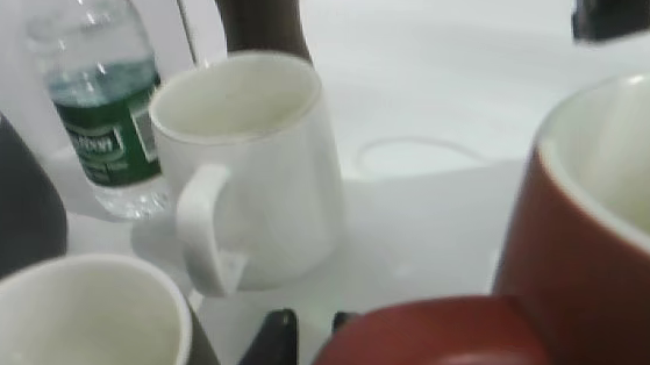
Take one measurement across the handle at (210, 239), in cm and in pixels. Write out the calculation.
Real size ≈ 5.4 cm
Edge pixels: (197, 170), (221, 295)
Apparent size = √((221 - 197)² + (295 - 170)²) = 127 px
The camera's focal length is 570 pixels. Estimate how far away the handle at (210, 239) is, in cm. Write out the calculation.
Depth = focal length · real size / apparent size = 570 · 5.4 / 127 = 24.2 cm
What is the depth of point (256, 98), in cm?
30.5
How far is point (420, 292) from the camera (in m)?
0.268
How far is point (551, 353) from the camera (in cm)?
7.0
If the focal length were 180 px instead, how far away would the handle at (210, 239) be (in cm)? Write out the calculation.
Depth = focal length · real size / apparent size = 180 · 5.4 / 127 = 7.7 cm
